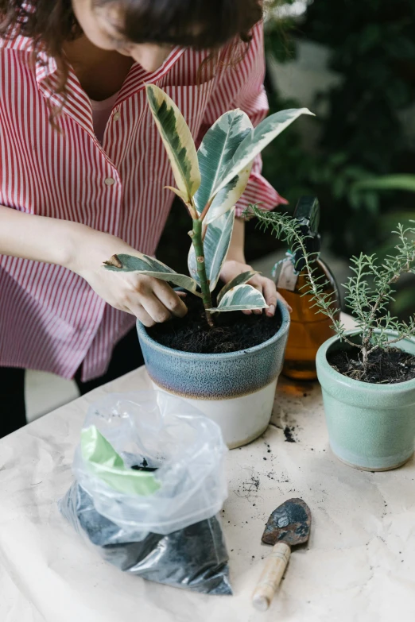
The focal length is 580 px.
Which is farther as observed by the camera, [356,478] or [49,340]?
[49,340]

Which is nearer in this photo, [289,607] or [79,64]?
[289,607]

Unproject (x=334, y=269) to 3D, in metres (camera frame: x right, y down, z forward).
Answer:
(0.50, -0.16, 2.31)

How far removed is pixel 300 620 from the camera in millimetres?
537

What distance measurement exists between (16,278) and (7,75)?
0.33 meters

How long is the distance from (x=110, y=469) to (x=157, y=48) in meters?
0.40

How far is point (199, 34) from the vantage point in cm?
51

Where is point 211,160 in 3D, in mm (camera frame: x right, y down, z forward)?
(5, -172, 666)

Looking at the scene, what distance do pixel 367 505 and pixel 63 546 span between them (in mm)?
337

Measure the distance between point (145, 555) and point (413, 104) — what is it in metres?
2.15

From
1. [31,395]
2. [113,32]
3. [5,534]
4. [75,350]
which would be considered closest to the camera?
[113,32]

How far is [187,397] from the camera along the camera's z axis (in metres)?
0.70

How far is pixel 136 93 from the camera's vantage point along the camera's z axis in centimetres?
78

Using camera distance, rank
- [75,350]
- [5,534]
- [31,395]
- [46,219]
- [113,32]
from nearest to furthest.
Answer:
[113,32]
[5,534]
[46,219]
[75,350]
[31,395]

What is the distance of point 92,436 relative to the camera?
569 mm

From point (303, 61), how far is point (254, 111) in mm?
1443

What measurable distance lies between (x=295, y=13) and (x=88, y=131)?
1569 millimetres

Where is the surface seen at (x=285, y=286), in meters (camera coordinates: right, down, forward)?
(0.11, -0.04, 0.85)

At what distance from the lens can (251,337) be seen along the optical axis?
72 centimetres

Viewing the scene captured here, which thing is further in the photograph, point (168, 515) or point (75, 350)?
point (75, 350)

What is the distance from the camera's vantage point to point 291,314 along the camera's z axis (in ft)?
2.80

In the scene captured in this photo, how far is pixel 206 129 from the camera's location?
0.99 m

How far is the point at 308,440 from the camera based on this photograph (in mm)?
769
